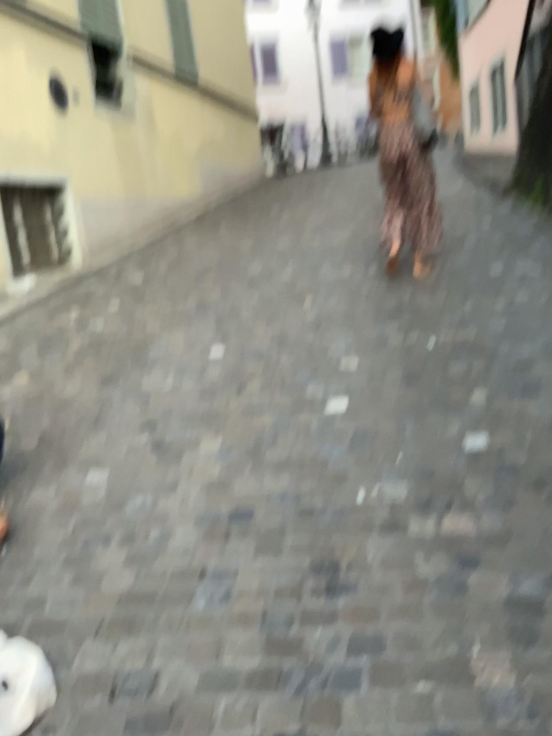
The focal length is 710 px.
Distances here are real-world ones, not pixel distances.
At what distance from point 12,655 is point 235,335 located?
222 cm

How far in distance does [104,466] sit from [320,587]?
3.79ft

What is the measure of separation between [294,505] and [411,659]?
0.73 m

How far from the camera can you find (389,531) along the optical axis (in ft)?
7.22

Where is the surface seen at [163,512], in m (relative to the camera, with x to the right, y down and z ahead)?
(-0.39, 0.50, 2.45)

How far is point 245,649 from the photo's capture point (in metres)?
1.81

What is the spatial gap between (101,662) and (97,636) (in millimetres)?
109

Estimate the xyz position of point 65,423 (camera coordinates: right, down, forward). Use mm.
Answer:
(-962, 254, 3243)

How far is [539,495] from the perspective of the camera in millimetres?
2337

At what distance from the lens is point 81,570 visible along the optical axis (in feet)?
7.18

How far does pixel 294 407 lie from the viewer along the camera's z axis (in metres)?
3.06

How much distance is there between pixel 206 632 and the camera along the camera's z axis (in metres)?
1.88

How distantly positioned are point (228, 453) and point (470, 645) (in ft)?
4.06

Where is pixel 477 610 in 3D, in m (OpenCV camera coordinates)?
(0.53, 0.64, 1.90)

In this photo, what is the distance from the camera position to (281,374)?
11.2 feet

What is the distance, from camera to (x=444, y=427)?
9.10ft

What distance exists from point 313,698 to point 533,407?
5.46 ft

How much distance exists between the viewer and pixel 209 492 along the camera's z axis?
2.53 m
